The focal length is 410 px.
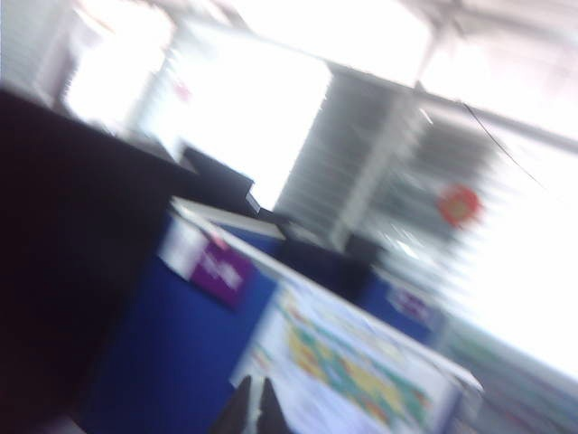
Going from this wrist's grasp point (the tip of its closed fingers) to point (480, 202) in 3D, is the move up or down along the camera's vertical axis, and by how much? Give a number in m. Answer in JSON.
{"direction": "up", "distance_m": 0.105}

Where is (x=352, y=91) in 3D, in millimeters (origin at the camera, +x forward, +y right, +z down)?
(2169, 295, -667)

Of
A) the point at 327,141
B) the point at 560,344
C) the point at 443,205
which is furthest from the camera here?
the point at 327,141

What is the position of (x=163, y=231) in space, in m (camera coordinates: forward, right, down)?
(0.544, -0.176, 0.017)

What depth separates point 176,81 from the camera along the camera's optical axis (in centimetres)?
260.5

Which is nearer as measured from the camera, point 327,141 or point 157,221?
point 157,221

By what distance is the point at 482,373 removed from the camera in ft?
5.545

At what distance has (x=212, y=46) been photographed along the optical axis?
8.391 ft

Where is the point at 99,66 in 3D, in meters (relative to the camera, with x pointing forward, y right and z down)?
(2.580, -1.233, -0.949)

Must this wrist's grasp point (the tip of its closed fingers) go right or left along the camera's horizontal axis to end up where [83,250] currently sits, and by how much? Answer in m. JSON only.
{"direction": "left", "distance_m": 0.217}

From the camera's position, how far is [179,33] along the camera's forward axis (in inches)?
104.21

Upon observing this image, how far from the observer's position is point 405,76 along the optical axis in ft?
6.974

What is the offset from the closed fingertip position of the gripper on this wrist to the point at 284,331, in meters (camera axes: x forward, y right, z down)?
(0.597, -0.012, 0.153)

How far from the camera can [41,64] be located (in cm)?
232.0

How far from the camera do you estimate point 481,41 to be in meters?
2.032

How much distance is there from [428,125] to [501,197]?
0.479m

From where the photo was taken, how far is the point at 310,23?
2.364m

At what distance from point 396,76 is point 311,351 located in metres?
1.814

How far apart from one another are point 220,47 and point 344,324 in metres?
2.302

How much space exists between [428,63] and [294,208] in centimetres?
100.3

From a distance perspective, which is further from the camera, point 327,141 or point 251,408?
point 327,141

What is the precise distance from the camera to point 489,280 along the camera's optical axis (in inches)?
68.98

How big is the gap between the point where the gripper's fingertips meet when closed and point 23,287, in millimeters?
389

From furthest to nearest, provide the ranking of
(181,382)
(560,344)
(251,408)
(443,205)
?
(443,205)
(560,344)
(181,382)
(251,408)

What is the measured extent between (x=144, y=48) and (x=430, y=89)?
1.839 m

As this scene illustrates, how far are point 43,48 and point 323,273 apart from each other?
215.0 cm

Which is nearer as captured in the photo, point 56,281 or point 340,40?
point 56,281
